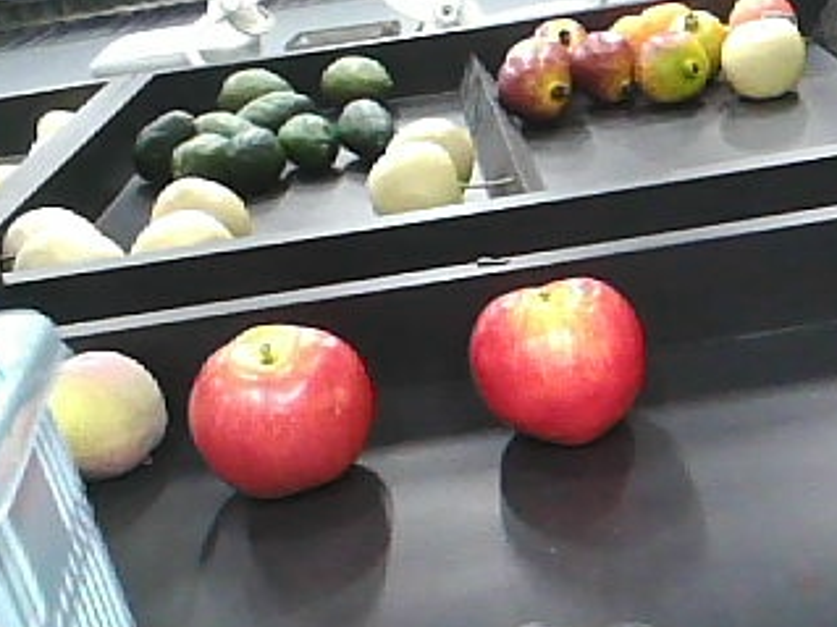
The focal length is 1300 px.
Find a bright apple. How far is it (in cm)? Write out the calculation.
Location: (282, 413)
Endpoints: (199, 450), (363, 368)
Apparent size = √((363 - 199)² + (450 - 368)²) = 183 px
Actual size ≈ 9.8 cm
Depth = focal length × actual size / apparent size = 1300 × 9.8 / 183 = 69.6 cm
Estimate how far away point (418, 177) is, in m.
1.05
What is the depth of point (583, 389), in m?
0.71
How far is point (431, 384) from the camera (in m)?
0.84
